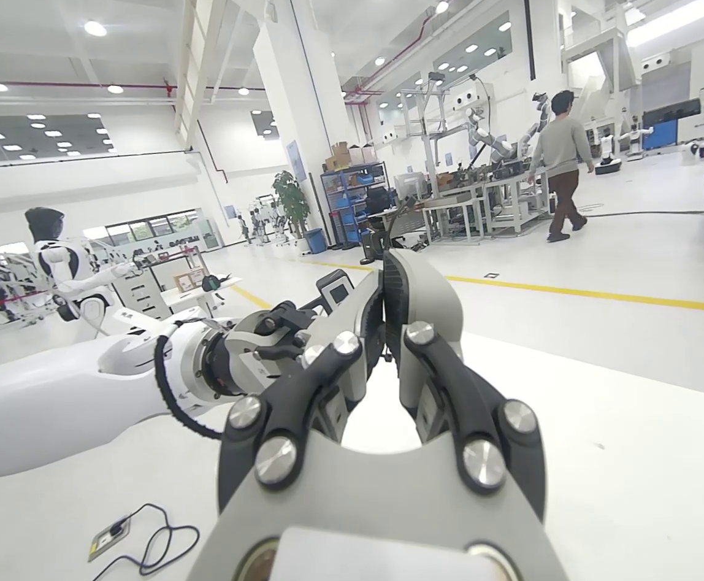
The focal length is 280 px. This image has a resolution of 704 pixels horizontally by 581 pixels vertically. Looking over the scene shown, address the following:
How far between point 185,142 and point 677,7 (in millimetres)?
10175

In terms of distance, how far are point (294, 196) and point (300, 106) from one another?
163.1 cm

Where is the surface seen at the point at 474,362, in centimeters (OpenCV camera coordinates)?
(28.0, 15.9, 60.0)

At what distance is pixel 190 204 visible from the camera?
23.326ft

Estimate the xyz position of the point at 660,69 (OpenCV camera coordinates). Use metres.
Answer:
(5.749, -4.110, 4.087)

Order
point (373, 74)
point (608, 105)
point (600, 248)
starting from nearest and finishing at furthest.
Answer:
point (600, 248)
point (608, 105)
point (373, 74)

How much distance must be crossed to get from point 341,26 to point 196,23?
99.01 inches

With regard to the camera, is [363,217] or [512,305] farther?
[363,217]

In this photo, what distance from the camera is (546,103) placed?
3241 mm

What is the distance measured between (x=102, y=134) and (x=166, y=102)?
1.500 metres

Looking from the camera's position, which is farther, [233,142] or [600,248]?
[233,142]

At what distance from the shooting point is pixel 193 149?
6.865m

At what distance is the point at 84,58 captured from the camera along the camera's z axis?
5216mm

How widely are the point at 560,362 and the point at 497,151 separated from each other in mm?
3884

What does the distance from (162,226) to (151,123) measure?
7.817 feet

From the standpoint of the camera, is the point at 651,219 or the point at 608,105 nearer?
the point at 651,219

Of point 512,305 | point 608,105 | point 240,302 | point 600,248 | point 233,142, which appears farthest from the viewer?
point 233,142

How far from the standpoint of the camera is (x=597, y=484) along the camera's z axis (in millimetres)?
331

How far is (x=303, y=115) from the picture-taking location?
4440 mm

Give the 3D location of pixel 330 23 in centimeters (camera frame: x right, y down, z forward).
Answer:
(-39.2, -500.1, 474.7)

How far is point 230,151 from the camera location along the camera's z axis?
703.8 cm

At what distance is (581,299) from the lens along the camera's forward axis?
5.993ft

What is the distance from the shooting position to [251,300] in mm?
3956
